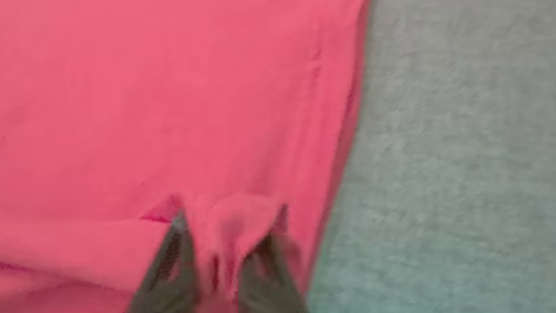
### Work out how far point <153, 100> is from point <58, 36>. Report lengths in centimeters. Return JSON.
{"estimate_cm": 5.8}

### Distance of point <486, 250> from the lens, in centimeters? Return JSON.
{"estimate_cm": 12.8}

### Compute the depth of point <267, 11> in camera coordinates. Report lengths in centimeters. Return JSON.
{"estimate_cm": 17.2}

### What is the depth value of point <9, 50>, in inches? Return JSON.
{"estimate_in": 6.9}

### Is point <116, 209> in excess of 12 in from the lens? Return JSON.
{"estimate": false}

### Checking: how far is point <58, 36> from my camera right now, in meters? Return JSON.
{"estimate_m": 0.176}

